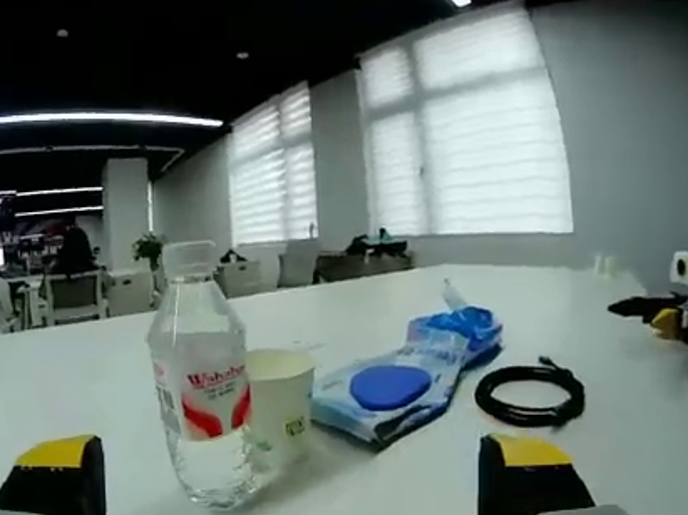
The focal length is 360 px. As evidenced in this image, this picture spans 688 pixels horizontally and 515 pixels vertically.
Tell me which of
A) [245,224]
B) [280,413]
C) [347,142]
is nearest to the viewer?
[280,413]

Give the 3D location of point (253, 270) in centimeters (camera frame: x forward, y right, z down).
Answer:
(331.0, -86.1, 11.8)

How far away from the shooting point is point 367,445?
0.282m

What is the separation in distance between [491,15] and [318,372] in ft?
9.327

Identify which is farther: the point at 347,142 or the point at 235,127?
the point at 235,127

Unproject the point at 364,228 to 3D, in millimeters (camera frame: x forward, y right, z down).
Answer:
(3029, 172, -249)

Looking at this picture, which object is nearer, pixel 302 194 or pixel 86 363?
pixel 86 363

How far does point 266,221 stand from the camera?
3954 millimetres

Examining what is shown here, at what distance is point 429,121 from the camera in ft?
8.427

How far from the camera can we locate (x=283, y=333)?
0.666m

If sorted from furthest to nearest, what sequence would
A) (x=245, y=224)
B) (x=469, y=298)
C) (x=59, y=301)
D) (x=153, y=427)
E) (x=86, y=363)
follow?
(x=245, y=224) > (x=59, y=301) > (x=469, y=298) > (x=86, y=363) > (x=153, y=427)

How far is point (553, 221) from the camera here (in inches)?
79.75

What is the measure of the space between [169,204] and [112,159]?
1.236 m

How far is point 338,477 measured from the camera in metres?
0.237

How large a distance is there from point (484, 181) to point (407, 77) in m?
1.091

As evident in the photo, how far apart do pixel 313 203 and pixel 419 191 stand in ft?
3.800

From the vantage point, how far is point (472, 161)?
2.380 m

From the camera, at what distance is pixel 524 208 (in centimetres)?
215.6

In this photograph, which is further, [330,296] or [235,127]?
[235,127]

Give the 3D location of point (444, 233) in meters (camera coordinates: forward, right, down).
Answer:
(2.567, 0.749, -0.183)

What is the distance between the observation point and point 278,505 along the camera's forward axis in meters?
0.201

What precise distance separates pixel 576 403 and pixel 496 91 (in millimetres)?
2478

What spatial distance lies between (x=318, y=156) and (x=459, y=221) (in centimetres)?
153.3
